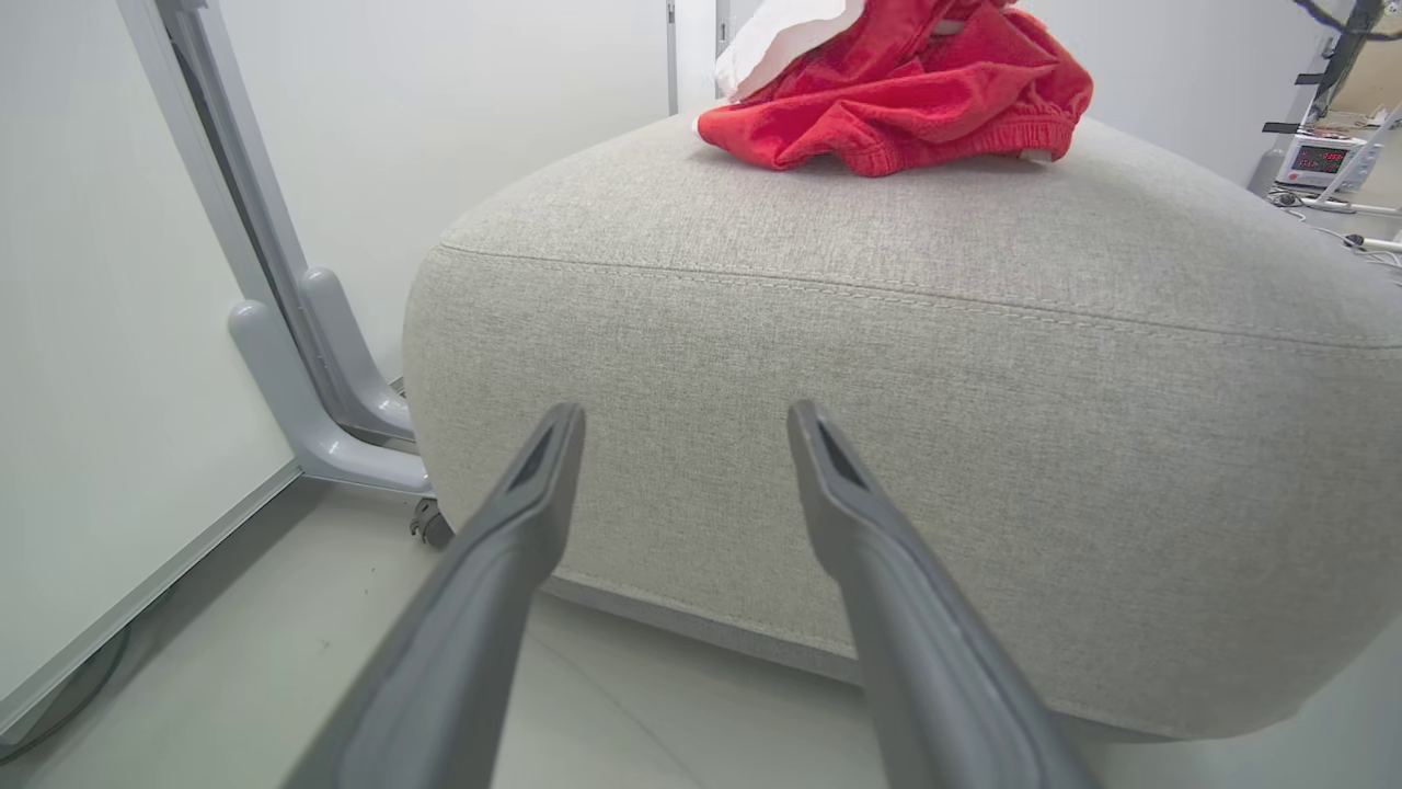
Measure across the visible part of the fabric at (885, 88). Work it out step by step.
Real size ≈ 17.5 cm
Edges: (762, 88), (1091, 88)
Size in the image = 1091 - 762 = 329 px
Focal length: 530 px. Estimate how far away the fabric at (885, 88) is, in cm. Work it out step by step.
Distance from the camera = focal length · real size / size in the image = 530 · 17.5 / 329 = 28.2 cm
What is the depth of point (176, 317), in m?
0.41
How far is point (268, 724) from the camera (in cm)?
38.7
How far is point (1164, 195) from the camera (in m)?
0.26
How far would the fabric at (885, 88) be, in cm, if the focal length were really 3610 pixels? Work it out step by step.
Distance from the camera = focal length · real size / size in the image = 3610 · 17.5 / 329 = 192.0 cm
